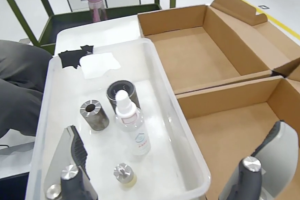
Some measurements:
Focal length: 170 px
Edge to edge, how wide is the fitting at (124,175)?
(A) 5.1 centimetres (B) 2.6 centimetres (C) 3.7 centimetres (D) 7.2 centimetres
B
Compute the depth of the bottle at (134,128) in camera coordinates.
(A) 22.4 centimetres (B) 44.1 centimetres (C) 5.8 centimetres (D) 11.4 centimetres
A
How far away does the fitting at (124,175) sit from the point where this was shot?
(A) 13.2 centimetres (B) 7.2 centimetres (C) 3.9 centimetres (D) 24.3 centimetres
D
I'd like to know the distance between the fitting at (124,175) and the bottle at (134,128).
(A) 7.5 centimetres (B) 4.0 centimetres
A
